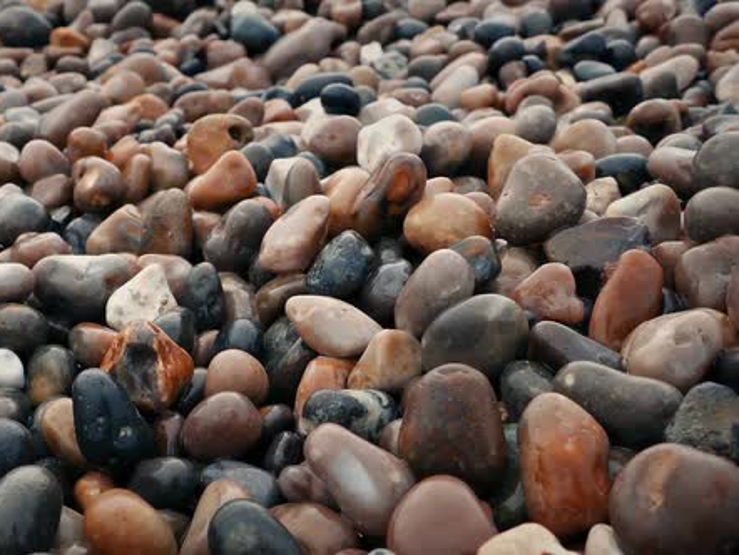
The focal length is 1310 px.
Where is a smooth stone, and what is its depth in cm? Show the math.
Location: (564, 465)
Edge pixels: (550, 393), (574, 534)
Size in pixels = √((574 - 550)² + (534 - 393)²) = 143 px
True size ≈ 5.0 cm
Depth = focal length · true size / size in pixels = 1310 · 5.0 / 143 = 45.8 cm
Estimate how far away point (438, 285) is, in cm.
53.9
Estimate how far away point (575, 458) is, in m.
0.46
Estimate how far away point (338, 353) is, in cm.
54.8
